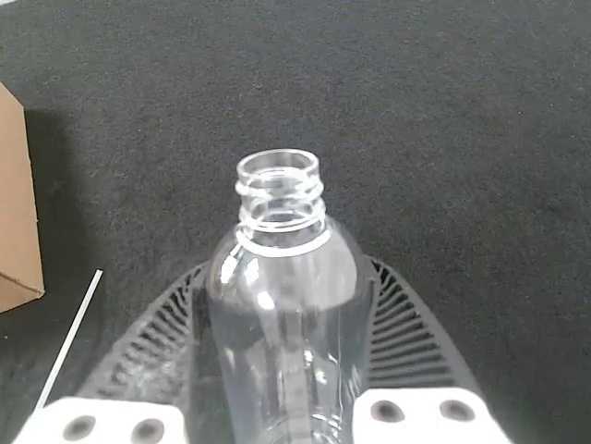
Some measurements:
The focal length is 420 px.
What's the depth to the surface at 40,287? 231 mm.
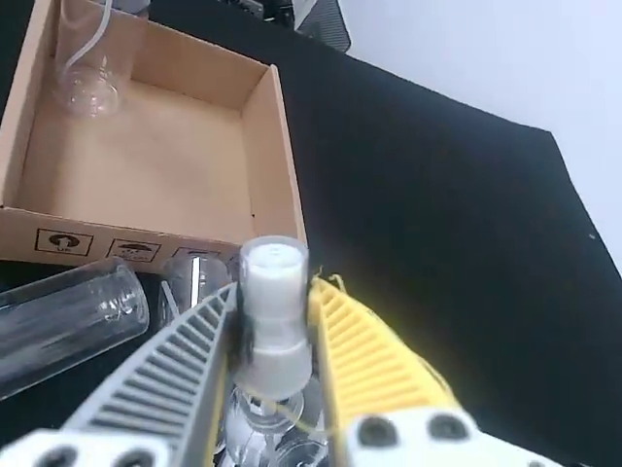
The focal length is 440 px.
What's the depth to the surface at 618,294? 545 mm.
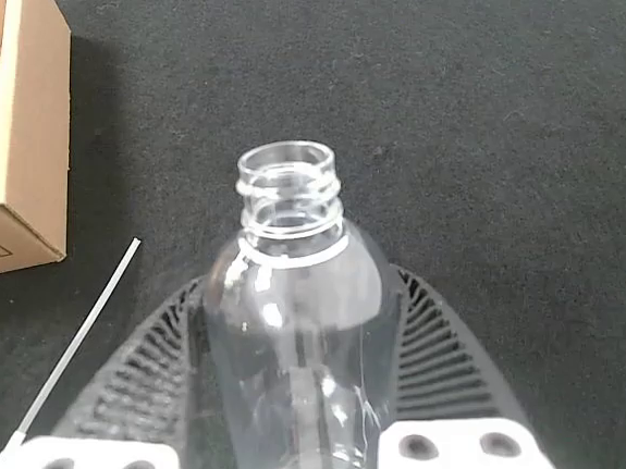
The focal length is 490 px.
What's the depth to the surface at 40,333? 210 mm.
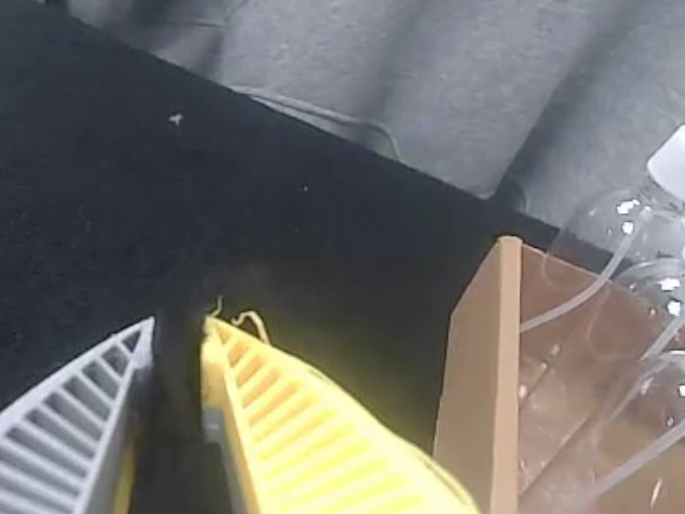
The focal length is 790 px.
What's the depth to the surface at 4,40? 381 mm.
